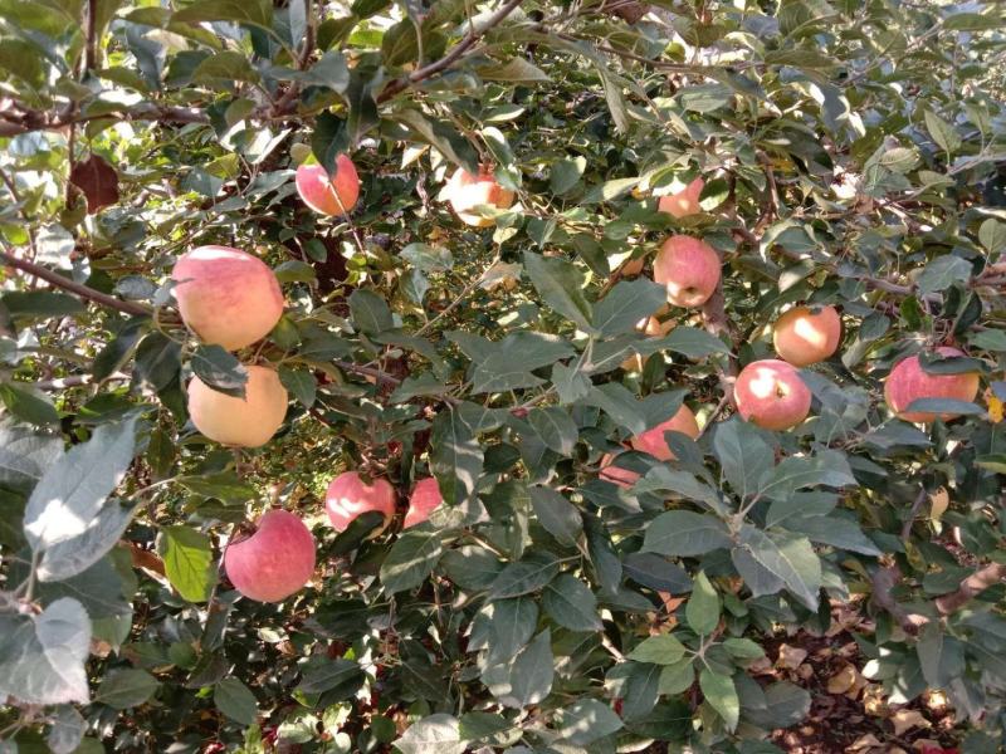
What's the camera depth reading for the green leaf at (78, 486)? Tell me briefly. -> Its depth is about 54.7 cm.
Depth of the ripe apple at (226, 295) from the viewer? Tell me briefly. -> The depth is 80.6 cm.
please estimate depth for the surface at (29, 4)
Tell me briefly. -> The depth is 68.5 cm.
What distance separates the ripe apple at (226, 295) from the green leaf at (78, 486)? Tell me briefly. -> About 28.3 cm apart.
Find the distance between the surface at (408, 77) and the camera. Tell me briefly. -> Somewhere near 70.7 cm.
